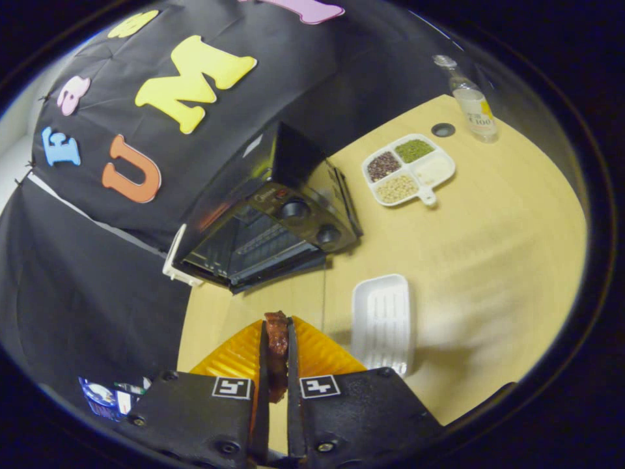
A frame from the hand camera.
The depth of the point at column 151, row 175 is 23.5 in.
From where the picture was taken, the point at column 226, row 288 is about 17.9 in away.
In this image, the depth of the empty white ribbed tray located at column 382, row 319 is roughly 9.5 in.
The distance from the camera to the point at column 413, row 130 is 15.1 in.
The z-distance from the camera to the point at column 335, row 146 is 24.0 in.
